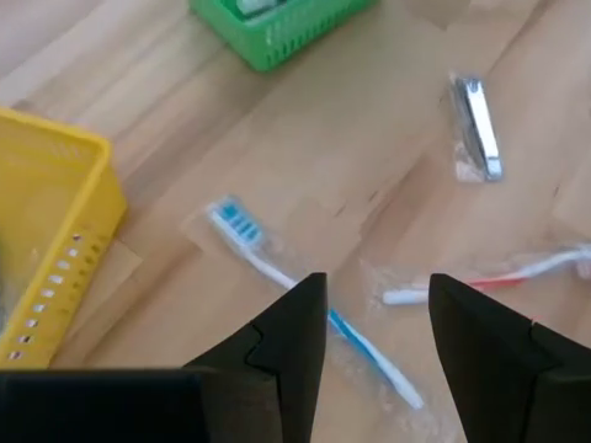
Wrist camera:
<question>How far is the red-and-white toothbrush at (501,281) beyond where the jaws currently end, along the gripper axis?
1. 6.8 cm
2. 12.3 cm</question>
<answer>2. 12.3 cm</answer>
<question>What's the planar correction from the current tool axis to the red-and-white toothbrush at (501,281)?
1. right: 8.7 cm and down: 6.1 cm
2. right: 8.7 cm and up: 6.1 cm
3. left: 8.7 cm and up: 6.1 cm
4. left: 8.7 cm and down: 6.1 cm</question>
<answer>1. right: 8.7 cm and down: 6.1 cm</answer>
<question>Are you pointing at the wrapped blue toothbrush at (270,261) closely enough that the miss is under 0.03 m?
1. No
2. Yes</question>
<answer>1. No</answer>
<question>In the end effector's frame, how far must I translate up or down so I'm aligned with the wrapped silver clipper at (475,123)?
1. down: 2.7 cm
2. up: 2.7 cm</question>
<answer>2. up: 2.7 cm</answer>
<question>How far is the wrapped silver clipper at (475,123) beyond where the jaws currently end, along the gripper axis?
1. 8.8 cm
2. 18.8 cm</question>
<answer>2. 18.8 cm</answer>
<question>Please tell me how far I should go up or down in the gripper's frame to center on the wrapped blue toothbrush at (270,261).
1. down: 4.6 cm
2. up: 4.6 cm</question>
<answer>1. down: 4.6 cm</answer>
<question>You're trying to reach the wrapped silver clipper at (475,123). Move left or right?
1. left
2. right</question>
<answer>2. right</answer>
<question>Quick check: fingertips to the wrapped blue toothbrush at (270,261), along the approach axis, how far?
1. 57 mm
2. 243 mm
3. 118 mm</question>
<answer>3. 118 mm</answer>
